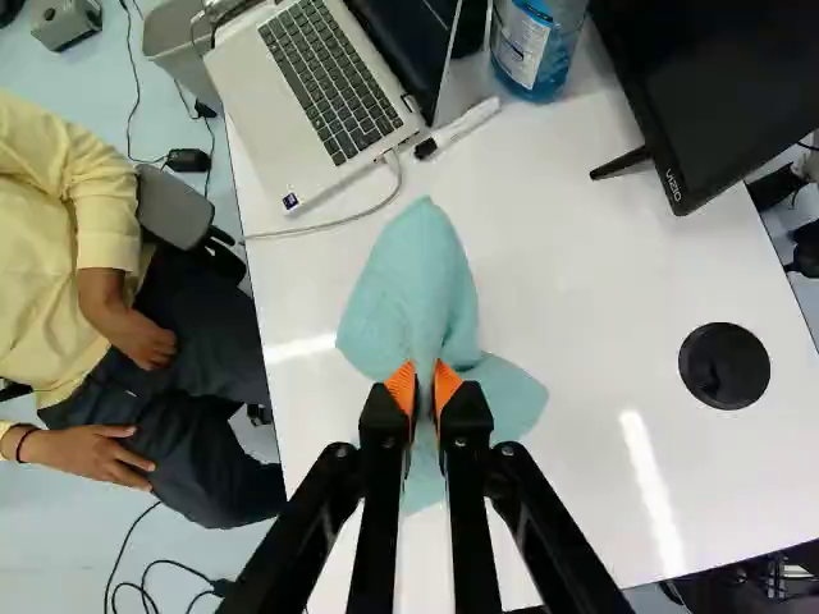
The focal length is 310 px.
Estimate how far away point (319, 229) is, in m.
0.388
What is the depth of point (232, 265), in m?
0.791
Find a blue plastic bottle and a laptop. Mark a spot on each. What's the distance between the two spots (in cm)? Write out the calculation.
Blue plastic bottle: at (535, 32), depth ≈ 29.5 cm
Laptop: at (328, 82), depth ≈ 40.3 cm
Gap in the image plane ≈ 23.9 cm
Depth gap = 40.3 - 29.5 = 10.8 cm
Distance = sqrt(gap in the image plane^2 + depth gap^2) = sqrt(23.9^2 + 10.8^2) = 26.2 cm
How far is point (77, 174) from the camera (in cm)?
44.7
